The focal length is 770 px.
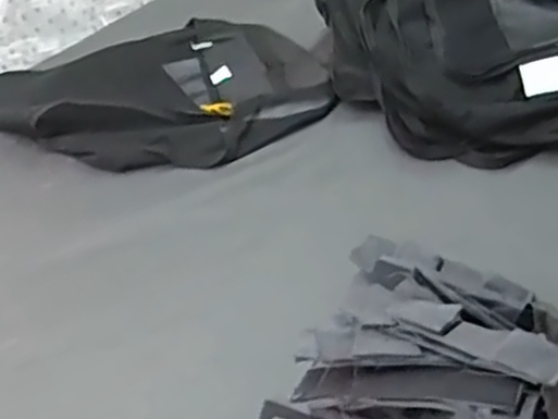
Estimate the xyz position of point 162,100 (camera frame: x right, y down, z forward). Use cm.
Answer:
(-18.5, -17.6, 126.8)

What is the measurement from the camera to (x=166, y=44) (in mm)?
1448

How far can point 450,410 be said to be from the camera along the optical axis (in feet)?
1.803

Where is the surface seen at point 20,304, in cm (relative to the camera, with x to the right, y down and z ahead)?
(-28.2, 10.3, 89.4)

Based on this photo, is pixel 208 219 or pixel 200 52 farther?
pixel 200 52

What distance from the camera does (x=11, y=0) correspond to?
166.8 cm

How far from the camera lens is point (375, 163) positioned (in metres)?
1.023

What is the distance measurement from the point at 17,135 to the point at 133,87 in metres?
0.207

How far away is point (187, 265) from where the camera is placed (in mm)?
858

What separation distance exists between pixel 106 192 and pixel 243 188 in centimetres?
19.0

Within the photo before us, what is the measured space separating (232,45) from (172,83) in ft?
0.475

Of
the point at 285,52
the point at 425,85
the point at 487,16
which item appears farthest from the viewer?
the point at 285,52

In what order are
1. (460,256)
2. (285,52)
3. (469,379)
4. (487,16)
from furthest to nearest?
(285,52), (487,16), (460,256), (469,379)

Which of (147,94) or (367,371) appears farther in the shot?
(147,94)

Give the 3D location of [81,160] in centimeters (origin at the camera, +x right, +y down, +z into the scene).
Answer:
(-27.7, -7.1, 112.9)

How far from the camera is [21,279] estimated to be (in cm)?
93.2

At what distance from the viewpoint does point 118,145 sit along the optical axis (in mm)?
1124

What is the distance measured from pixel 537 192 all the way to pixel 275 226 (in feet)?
1.178

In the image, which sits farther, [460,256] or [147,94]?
[147,94]

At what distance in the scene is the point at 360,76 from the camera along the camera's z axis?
1165 millimetres

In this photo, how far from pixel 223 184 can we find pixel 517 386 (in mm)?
566

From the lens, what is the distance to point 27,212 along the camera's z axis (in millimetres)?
1052

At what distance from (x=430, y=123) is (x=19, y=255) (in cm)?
54.5
